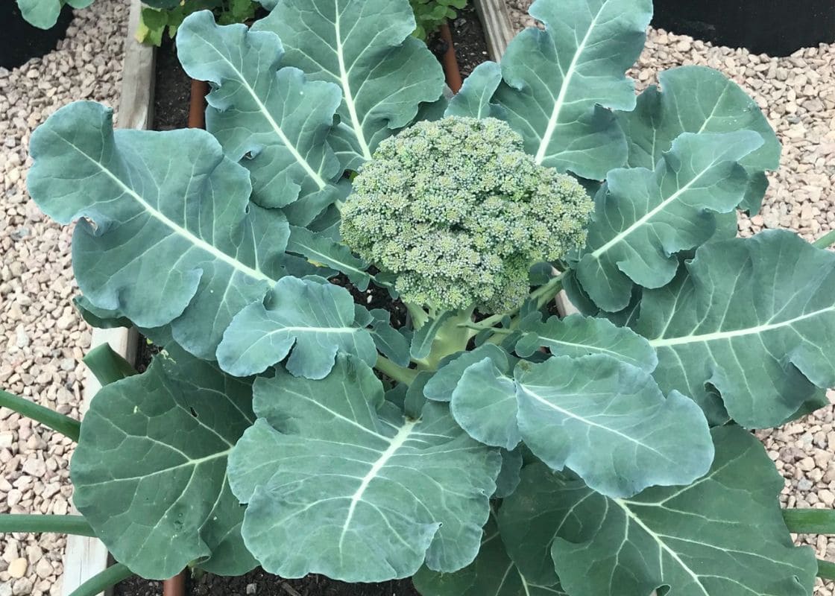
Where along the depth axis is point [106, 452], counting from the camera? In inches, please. about 28 inches
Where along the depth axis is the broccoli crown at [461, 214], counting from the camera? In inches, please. about 29 inches
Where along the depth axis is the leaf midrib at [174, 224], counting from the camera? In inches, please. about 30 inches
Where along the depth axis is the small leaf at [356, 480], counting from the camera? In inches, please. about 26 inches
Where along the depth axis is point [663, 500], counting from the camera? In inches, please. about 30 inches
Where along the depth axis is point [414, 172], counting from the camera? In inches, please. about 30 inches
